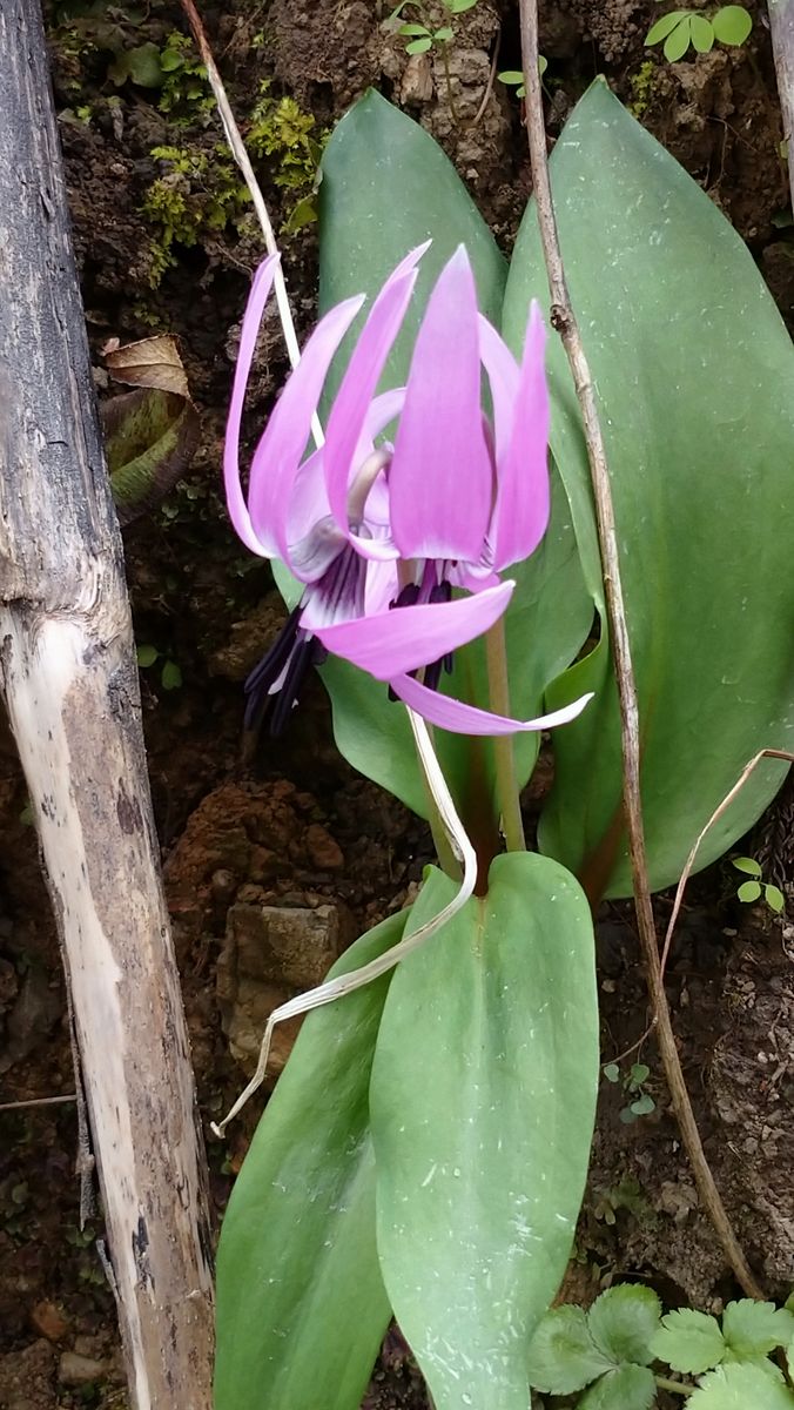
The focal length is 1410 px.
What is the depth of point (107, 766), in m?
0.247
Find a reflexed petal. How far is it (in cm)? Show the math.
Pixel: (443, 431)
Endpoints: (437, 556), (461, 248)
Span in pixels = √((461 - 437)² + (556 - 248)²) = 309 px
Actual span ≈ 3.8 cm
Distance = focal length × actual span / span in pixels = 1410 × 3.8 / 309 = 17.3 cm
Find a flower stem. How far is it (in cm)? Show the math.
Pixel: (503, 740)
Endpoints: (493, 625), (513, 851)
Span in pixels = √((513 - 493)² + (851 - 625)²) = 227 px
Actual span ≈ 3.9 cm
Distance = focal length × actual span / span in pixels = 1410 × 3.9 / 227 = 24.2 cm
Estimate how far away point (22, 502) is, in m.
0.252
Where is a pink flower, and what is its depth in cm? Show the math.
Pixel: (398, 495)
Endpoints: (381, 677), (423, 246)
Span in pixels = √((423 - 381)² + (677 - 246)²) = 433 px
Actual span ≈ 5.8 cm
Distance = focal length × actual span / span in pixels = 1410 × 5.8 / 433 = 18.9 cm
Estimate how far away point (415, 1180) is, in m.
0.219
